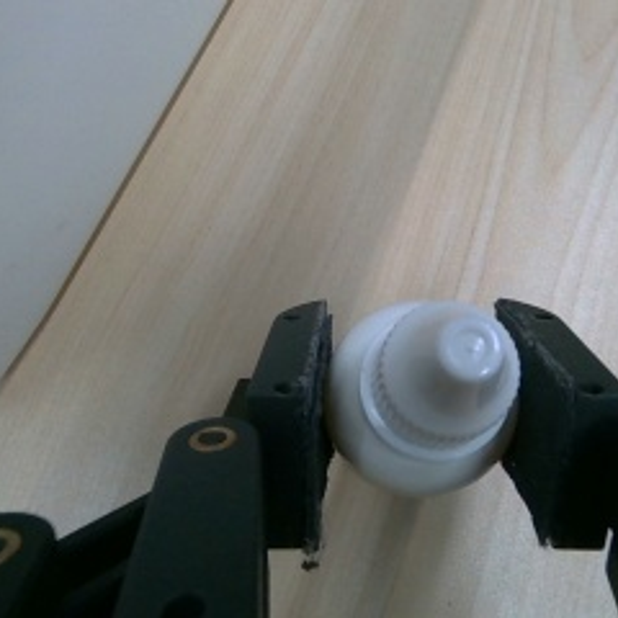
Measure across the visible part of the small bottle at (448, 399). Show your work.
Real size ≈ 2.9 cm
Edge pixels: (330, 399), (513, 399)
Apparent size = 513 - 330 = 183 px
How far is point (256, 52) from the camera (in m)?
0.163
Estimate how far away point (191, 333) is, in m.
0.141
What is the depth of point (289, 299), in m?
0.144
